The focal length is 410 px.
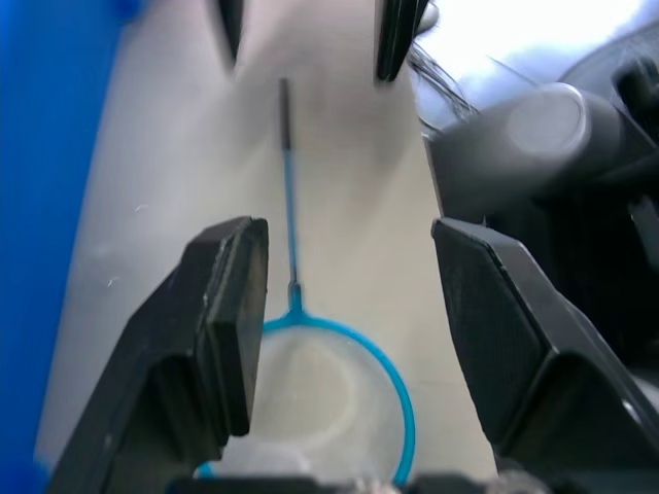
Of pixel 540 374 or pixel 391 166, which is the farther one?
pixel 391 166

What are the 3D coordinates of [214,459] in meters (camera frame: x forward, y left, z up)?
(0.067, 0.019, -0.035)

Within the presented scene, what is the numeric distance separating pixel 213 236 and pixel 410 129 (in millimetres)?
150

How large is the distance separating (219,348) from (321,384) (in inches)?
3.29

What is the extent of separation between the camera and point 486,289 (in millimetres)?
69

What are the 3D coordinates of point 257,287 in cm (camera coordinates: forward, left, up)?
(7.8, 1.3, -0.8)

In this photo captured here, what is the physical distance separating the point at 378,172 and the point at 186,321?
0.461ft

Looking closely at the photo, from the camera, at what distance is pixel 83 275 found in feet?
0.50

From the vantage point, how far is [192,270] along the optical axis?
6.6 centimetres

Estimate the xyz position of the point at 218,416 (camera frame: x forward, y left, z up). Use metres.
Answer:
(0.063, 0.017, -0.027)

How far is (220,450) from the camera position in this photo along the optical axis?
0.07 meters

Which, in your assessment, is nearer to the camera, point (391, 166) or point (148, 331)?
point (148, 331)

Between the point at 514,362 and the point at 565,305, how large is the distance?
12 mm

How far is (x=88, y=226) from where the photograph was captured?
0.16m

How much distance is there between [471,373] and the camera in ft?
0.24

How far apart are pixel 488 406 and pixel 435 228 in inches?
1.61

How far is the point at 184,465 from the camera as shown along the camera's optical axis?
6.1 centimetres

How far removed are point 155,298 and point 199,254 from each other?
1.0 cm

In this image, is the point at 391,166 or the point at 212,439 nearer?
the point at 212,439

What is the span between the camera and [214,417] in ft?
0.20

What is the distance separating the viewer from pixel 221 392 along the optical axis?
6.3 centimetres
